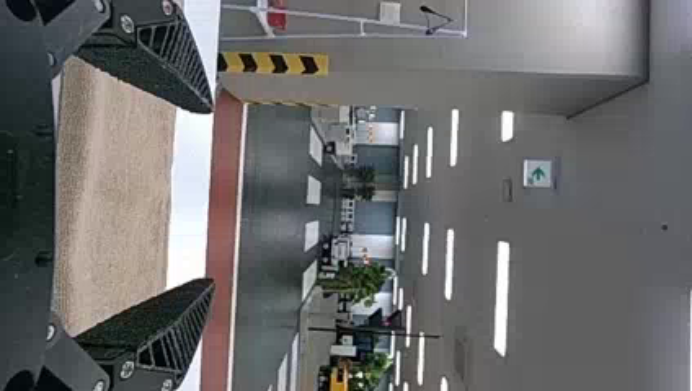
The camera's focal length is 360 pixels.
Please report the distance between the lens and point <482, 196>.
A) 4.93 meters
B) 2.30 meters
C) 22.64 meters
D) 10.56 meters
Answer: A
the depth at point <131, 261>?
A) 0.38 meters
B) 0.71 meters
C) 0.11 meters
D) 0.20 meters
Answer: A
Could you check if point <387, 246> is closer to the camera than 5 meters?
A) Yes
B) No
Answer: B
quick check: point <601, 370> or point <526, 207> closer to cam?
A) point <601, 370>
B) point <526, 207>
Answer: A
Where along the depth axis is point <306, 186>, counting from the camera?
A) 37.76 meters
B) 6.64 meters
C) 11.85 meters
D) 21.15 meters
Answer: B
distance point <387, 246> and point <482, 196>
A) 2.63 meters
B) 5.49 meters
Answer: B
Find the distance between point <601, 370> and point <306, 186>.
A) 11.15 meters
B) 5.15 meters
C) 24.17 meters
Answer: B
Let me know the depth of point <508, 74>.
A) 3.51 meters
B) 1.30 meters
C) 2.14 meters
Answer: C
